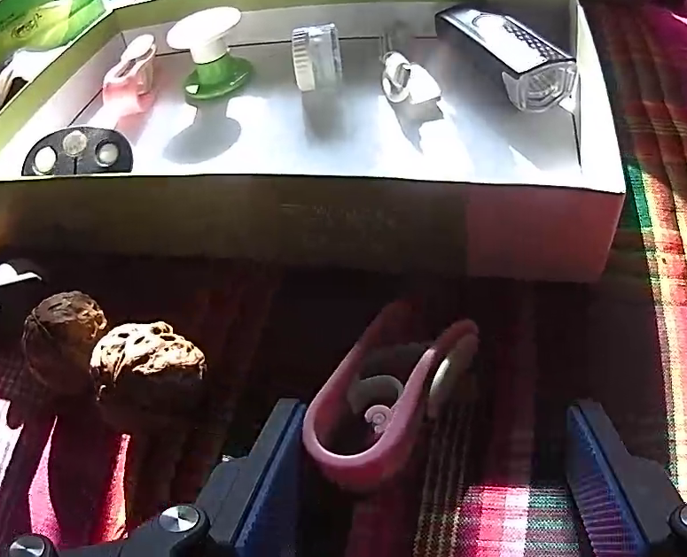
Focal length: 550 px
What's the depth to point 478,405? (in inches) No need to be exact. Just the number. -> 5
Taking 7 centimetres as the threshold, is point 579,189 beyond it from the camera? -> Yes
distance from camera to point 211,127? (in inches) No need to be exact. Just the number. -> 9
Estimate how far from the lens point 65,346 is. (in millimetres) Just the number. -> 132
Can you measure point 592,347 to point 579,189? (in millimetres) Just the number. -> 43
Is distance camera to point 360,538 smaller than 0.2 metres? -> Yes
